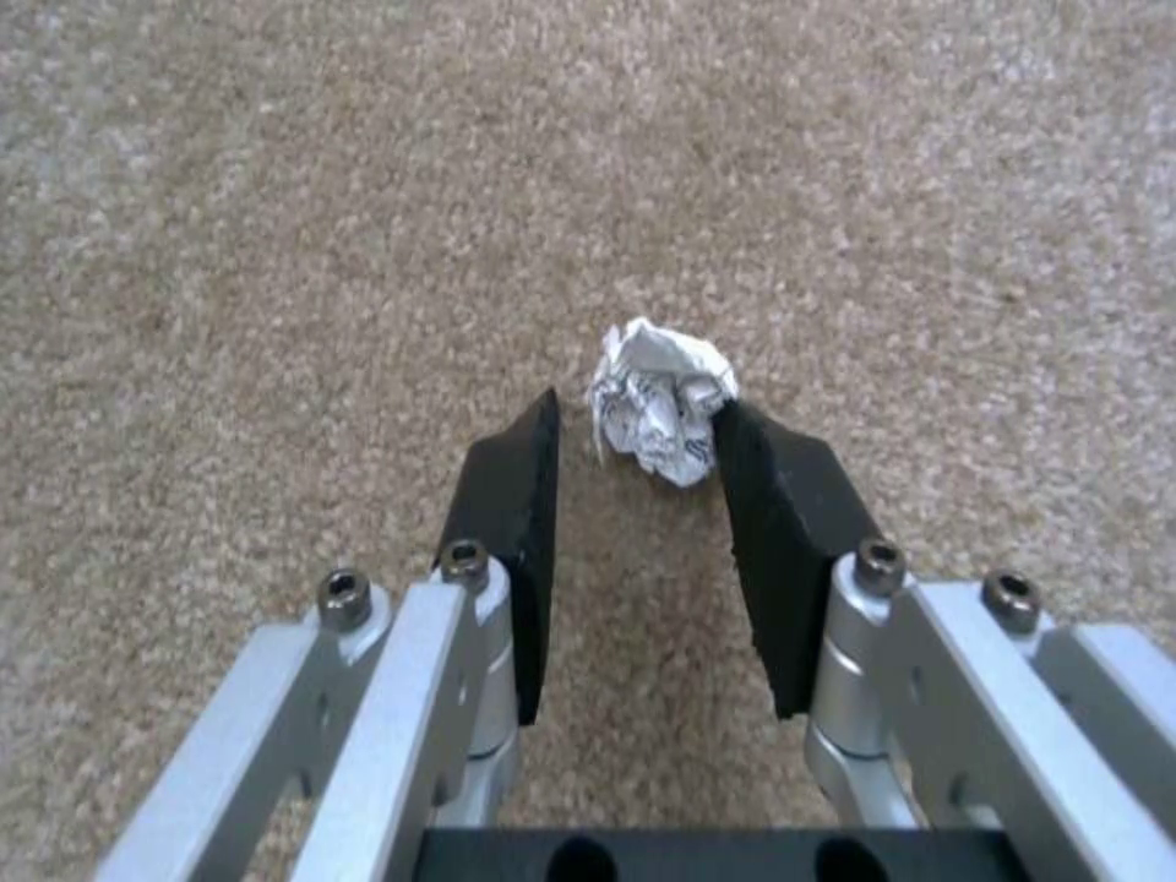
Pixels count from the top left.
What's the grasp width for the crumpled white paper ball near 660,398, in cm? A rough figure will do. 3 centimeters
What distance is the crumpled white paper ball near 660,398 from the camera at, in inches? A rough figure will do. 5 inches
